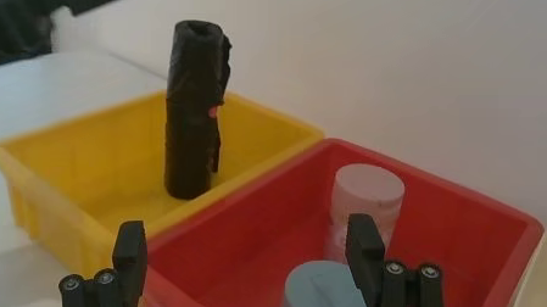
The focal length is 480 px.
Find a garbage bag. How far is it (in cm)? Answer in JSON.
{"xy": [196, 110], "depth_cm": 40.3}
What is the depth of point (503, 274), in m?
0.284
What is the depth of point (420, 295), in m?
0.147
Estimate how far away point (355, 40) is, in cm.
48.9
